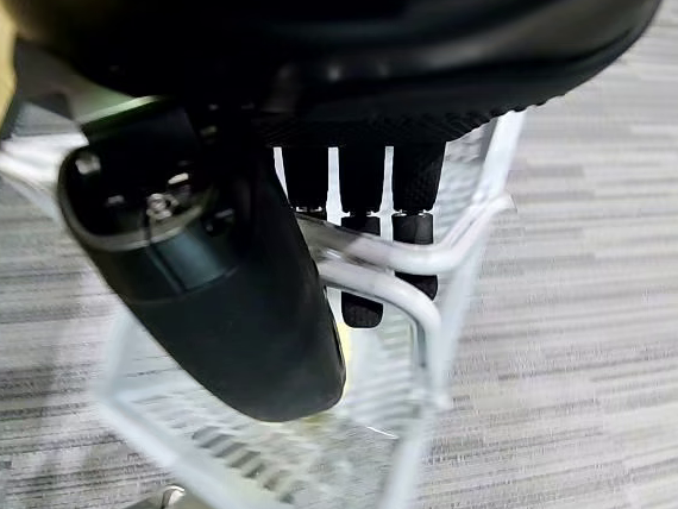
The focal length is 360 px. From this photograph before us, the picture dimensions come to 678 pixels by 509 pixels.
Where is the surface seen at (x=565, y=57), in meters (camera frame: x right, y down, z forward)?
(0.033, -0.029, 0.053)

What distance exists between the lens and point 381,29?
0.153 ft

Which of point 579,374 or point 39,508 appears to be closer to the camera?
point 39,508

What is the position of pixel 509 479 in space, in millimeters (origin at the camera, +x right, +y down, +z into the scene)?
(273, 361, 573)

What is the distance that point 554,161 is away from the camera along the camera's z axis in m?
0.94

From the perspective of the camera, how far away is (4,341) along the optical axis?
61.1cm

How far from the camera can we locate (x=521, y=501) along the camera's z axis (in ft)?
1.84

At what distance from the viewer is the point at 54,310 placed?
2.116ft

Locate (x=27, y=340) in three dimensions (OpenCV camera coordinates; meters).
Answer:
(-0.542, 0.150, 0.616)

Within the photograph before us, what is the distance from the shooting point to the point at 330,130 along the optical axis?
0.233 ft

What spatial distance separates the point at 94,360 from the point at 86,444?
13.1 cm

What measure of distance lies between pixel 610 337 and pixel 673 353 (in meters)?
0.12

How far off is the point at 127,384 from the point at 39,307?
21.15 inches

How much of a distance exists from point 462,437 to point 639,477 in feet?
0.98

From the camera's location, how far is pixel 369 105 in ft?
0.18

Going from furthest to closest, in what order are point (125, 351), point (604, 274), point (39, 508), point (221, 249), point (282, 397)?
point (604, 274) > point (39, 508) > point (125, 351) > point (282, 397) > point (221, 249)

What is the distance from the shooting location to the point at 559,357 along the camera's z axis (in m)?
0.68

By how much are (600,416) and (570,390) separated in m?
0.06

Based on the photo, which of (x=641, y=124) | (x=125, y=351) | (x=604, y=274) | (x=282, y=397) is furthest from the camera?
(x=641, y=124)

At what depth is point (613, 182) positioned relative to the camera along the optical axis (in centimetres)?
91.1

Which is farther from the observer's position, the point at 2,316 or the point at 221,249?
the point at 2,316

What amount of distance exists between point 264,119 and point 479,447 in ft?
2.22

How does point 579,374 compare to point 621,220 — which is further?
point 621,220
